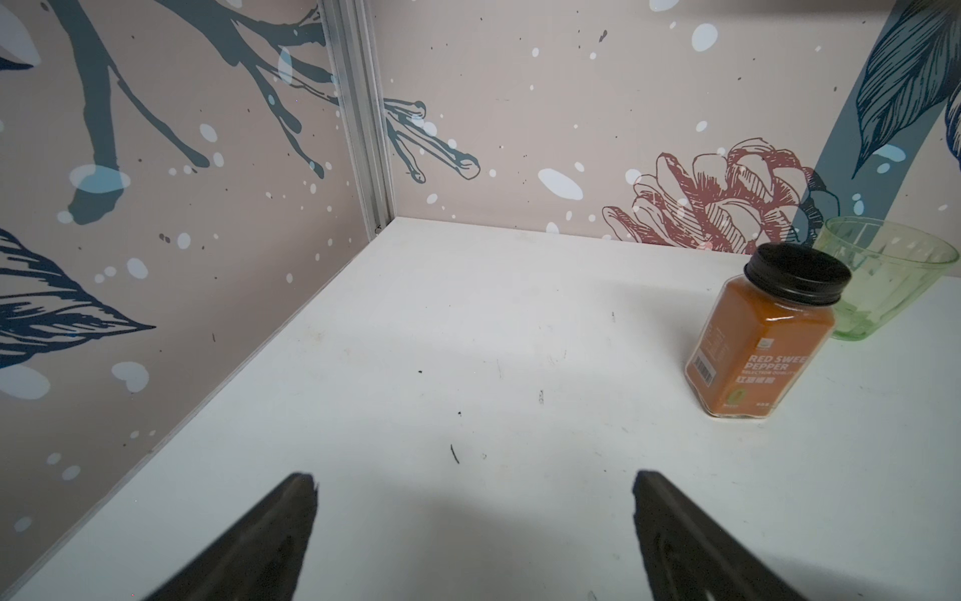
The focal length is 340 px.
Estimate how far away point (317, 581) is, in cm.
16.8
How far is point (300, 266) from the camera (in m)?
0.412
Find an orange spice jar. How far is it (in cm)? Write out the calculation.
Pixel: (769, 326)
Edge pixels: (727, 416), (806, 247)
Span in the image = sqrt((806 - 727)^2 + (416 - 247)^2) = 187 px
Physical span ≈ 10.9 cm
Depth = focal length * physical span / span in the image = 340 * 10.9 / 187 = 19.8 cm
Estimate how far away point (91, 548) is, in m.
0.182
